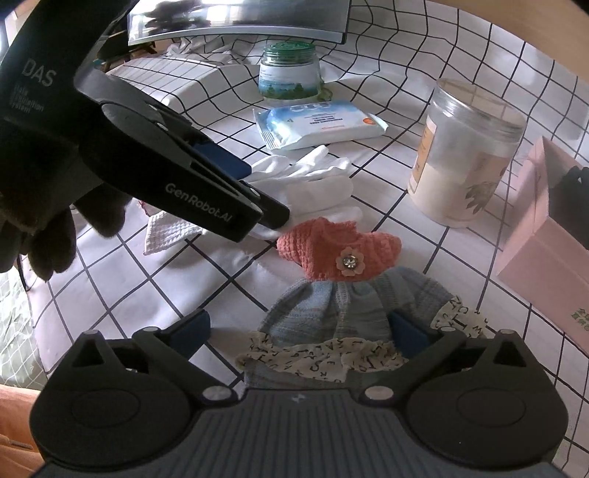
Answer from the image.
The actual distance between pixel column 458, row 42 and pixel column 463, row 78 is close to 0.06 m.
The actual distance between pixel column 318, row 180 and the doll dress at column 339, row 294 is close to 0.10 m.
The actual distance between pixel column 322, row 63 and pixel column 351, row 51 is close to 0.05 m.
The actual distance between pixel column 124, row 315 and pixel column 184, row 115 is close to 0.26 m.
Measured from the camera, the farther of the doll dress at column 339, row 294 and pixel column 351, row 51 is pixel column 351, row 51.
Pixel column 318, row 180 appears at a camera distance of 0.20 m.
